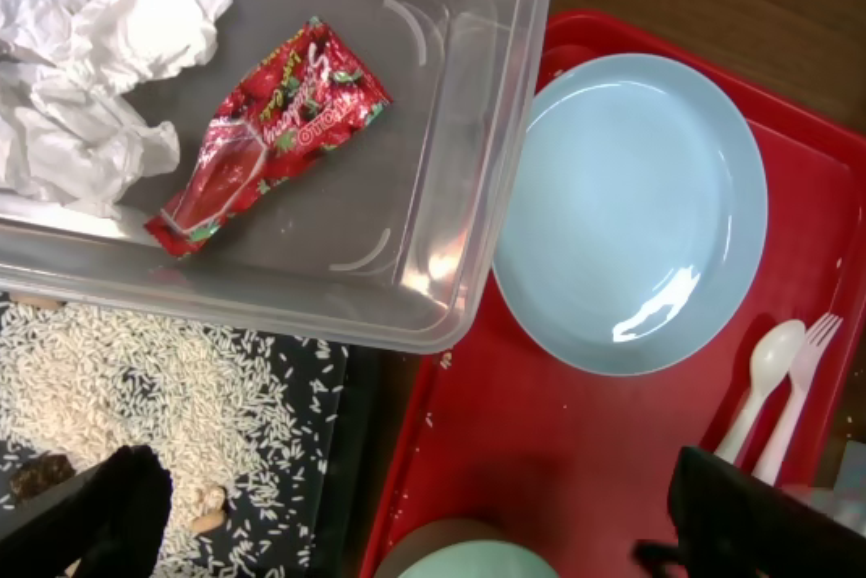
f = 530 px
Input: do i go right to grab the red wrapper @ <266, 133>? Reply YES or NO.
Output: NO.
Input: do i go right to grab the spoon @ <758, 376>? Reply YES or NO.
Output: YES.
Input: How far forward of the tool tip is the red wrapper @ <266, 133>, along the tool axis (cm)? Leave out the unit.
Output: 19.5
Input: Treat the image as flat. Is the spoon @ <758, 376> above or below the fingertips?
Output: Above.
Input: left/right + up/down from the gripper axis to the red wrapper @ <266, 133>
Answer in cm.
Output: 7.6 to the left; 2.7 up
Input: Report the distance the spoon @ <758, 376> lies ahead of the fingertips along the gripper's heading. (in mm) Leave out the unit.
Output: 221
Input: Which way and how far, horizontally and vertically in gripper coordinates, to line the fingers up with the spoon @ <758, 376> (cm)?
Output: 22.9 to the right; 13.7 down
